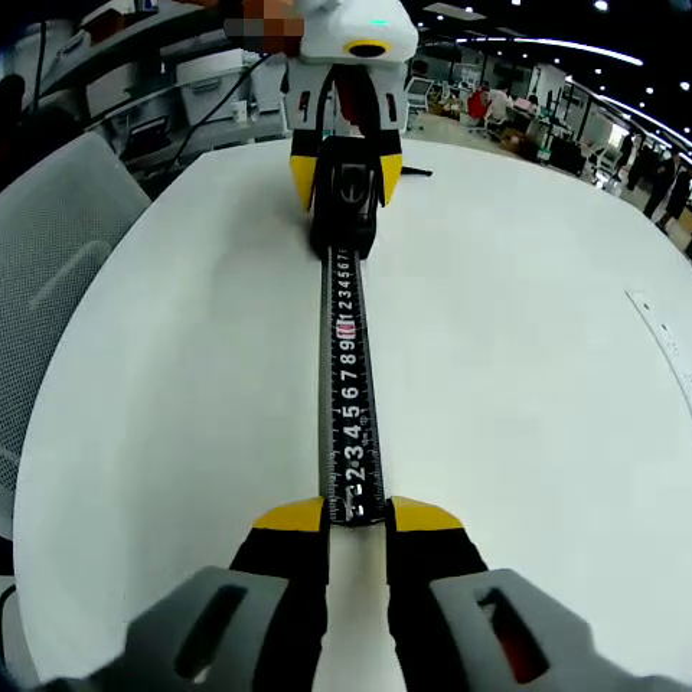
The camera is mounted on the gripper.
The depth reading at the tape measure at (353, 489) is 5 inches.
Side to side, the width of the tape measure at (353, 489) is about 1 inch.
